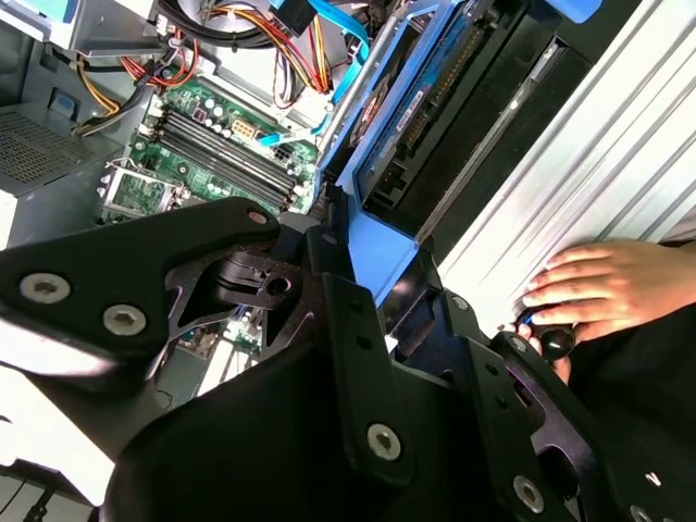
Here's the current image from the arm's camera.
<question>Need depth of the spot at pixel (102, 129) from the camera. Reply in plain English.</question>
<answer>From the lens, the spot at pixel (102, 129) is about 0.405 m away.</answer>
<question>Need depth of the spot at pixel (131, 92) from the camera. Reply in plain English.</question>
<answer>From the lens, the spot at pixel (131, 92) is about 0.389 m away.</answer>
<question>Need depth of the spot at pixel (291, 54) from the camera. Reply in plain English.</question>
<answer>From the lens, the spot at pixel (291, 54) is about 0.313 m away.</answer>
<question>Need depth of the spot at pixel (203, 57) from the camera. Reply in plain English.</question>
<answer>From the lens, the spot at pixel (203, 57) is about 0.376 m away.</answer>
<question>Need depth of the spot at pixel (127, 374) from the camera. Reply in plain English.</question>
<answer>From the lens, the spot at pixel (127, 374) is about 0.064 m away.</answer>
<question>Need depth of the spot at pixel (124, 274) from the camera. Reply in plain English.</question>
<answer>From the lens, the spot at pixel (124, 274) is about 0.073 m away.</answer>
